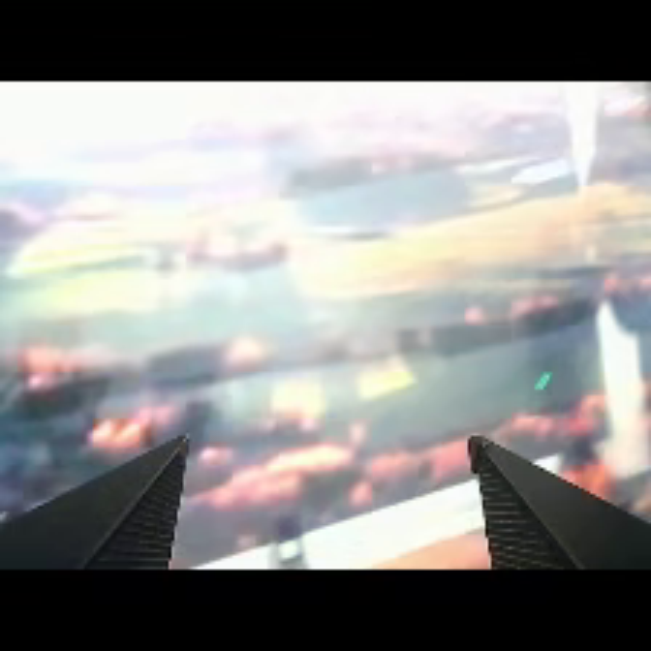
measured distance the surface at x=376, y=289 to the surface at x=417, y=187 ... 5.3 cm.
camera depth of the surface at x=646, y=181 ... 37.3 cm.
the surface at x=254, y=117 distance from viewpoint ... 29.8 cm.
